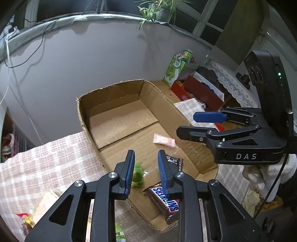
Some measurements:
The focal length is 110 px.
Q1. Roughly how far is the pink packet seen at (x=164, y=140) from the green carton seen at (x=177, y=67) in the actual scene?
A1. 67.2 cm.

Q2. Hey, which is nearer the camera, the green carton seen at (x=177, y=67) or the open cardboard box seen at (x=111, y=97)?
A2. The open cardboard box.

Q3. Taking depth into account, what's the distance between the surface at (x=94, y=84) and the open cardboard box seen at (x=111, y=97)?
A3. 41.9 cm.

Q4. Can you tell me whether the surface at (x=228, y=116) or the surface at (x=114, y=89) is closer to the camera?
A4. The surface at (x=228, y=116).

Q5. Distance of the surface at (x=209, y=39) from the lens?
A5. 136.3 cm.

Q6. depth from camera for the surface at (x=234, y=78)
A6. 81.4 cm.

